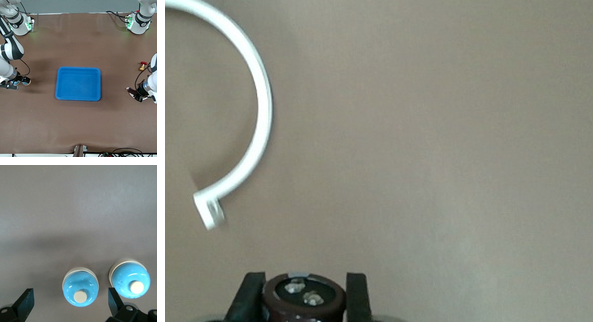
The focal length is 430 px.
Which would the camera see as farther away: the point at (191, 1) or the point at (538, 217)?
point at (538, 217)

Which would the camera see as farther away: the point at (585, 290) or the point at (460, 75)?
point at (585, 290)

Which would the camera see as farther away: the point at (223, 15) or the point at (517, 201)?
point at (517, 201)

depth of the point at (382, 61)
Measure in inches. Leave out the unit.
12.9

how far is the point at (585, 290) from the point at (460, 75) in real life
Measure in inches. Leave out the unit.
8.8

